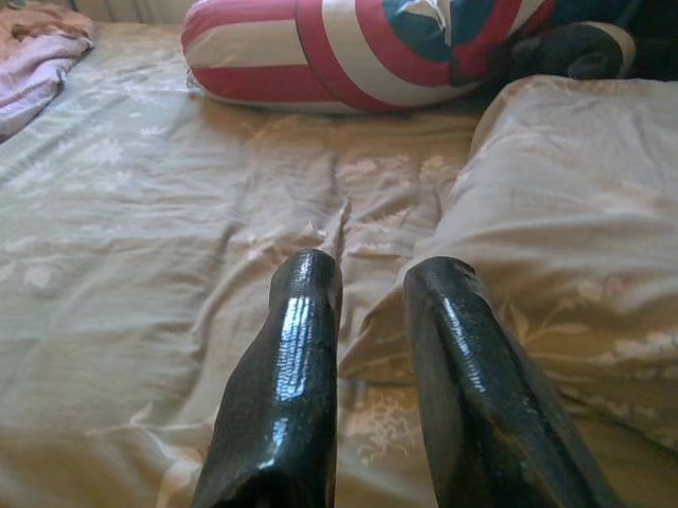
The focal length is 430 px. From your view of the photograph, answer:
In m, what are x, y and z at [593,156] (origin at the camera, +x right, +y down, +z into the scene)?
(0.284, -0.110, 0.476)

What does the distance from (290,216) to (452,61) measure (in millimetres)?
420

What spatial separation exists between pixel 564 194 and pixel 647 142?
0.598 feet

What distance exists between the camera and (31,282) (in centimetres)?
45.6

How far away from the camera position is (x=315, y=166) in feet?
2.25

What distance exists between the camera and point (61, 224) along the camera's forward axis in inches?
21.26

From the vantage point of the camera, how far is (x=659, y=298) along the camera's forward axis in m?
0.30

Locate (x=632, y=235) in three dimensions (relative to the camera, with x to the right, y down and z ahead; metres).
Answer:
(0.239, -0.015, 0.346)

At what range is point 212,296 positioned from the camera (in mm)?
453

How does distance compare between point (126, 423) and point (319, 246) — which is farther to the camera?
point (319, 246)

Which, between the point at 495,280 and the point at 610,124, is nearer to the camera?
the point at 495,280

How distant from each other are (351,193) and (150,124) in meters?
0.43

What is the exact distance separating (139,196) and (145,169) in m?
0.08

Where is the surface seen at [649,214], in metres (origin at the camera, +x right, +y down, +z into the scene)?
(0.268, -0.035, 0.368)

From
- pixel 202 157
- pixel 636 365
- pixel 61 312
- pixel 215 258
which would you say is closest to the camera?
pixel 636 365

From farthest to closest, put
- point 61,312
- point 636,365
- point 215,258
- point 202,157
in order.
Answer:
point 202,157 → point 215,258 → point 61,312 → point 636,365

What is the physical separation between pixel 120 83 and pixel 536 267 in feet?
3.22

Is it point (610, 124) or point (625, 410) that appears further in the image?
point (610, 124)

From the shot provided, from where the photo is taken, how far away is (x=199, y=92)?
0.93 meters

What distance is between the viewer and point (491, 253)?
1.108 feet

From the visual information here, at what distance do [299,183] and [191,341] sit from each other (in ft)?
1.03

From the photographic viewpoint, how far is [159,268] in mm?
482

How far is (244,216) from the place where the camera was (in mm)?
570
